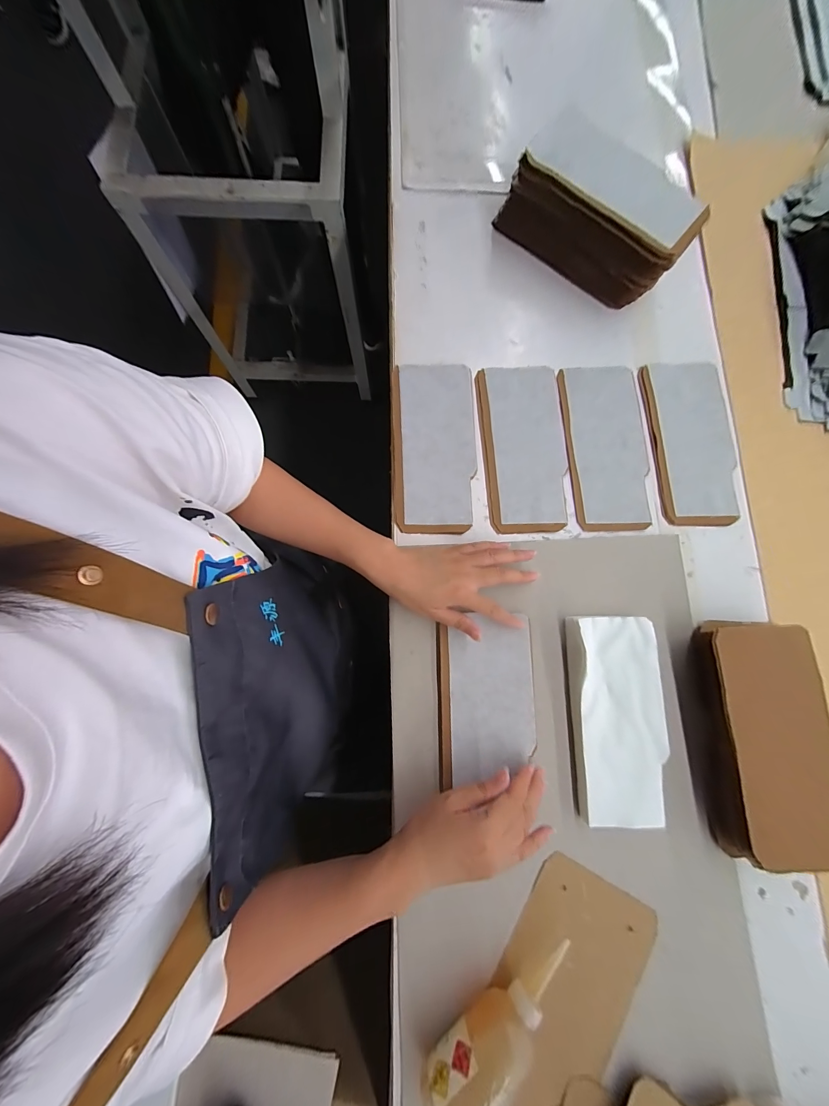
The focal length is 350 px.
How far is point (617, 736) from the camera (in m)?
0.376
